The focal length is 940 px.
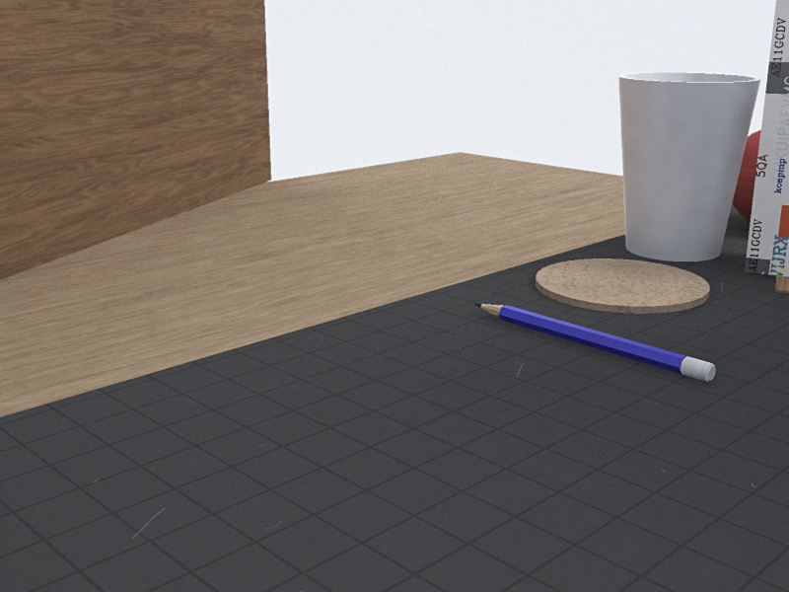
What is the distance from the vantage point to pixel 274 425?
366 mm

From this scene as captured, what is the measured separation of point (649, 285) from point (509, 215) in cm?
438.5

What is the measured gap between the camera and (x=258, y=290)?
11.800 feet

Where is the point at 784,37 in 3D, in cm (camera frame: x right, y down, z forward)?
(21.8, -14.4, 52.5)

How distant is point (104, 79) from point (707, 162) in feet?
13.219

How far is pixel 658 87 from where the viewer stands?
56.4cm

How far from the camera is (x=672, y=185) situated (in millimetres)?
582

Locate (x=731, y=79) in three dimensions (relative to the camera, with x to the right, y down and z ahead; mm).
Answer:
(220, -142, 615)

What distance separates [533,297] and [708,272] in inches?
4.94

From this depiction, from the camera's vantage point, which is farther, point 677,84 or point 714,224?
point 714,224

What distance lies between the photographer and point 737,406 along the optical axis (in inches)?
15.12

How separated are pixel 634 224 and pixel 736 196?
0.108m

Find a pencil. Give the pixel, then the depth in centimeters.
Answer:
[605, 341], 44.0 centimeters

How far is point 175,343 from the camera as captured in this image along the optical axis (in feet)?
9.949

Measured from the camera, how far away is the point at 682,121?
0.565 metres

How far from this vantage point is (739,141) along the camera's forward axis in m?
0.578

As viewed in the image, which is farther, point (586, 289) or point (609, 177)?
point (609, 177)

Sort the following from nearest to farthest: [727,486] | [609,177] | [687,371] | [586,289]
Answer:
[727,486] → [687,371] → [586,289] → [609,177]
